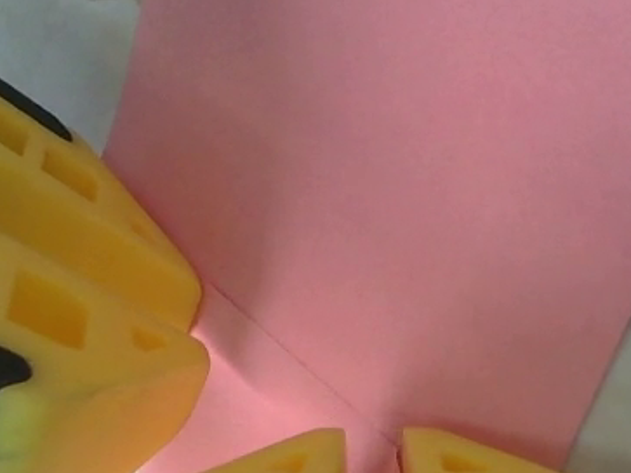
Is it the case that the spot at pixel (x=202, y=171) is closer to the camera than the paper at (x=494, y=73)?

no

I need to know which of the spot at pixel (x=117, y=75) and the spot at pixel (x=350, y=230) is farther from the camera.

the spot at pixel (x=117, y=75)

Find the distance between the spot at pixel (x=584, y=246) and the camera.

8.0 centimeters

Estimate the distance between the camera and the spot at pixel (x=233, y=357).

11.5 centimeters

